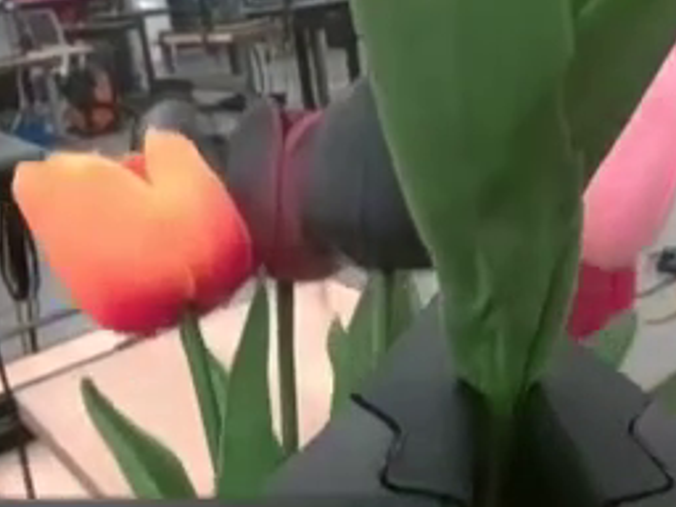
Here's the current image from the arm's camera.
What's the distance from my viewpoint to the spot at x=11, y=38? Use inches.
I'd estimate 182.2 in.
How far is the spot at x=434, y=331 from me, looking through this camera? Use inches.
3.6 in from the camera.
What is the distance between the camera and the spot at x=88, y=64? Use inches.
Looks like 186.9 in.
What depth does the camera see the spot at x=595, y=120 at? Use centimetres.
I'd estimate 8.3 cm.
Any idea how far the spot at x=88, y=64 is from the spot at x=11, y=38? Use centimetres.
My estimate is 41.2 cm.
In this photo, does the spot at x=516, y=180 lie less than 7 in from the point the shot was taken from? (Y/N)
Y
